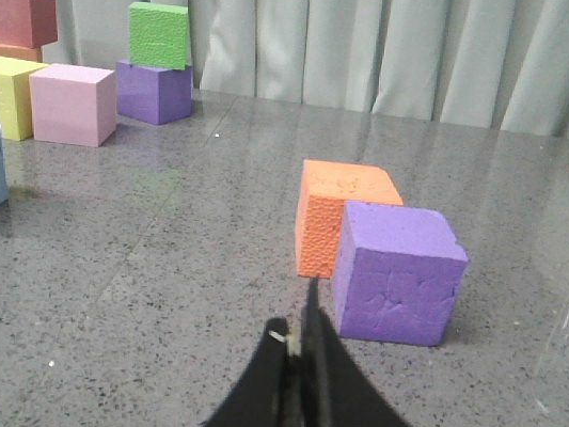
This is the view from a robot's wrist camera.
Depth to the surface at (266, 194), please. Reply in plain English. 18.1 in, roughly.
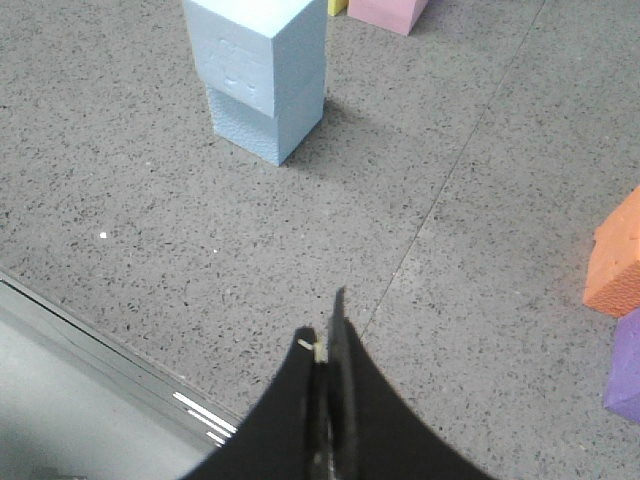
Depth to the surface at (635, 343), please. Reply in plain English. 10.9 in, roughly.
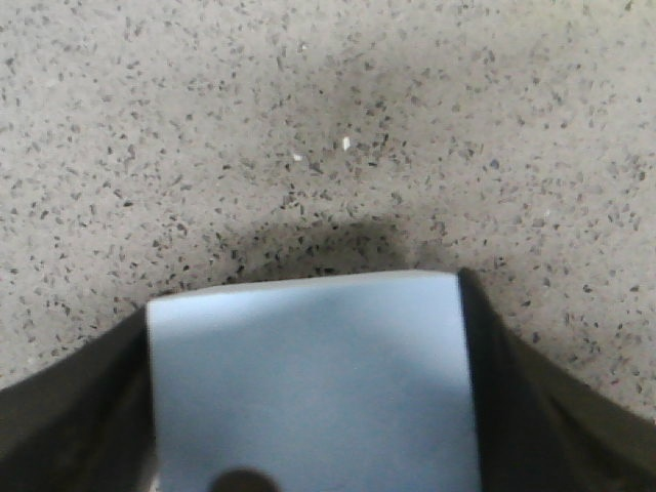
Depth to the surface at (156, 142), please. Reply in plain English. 6.1 in, roughly.
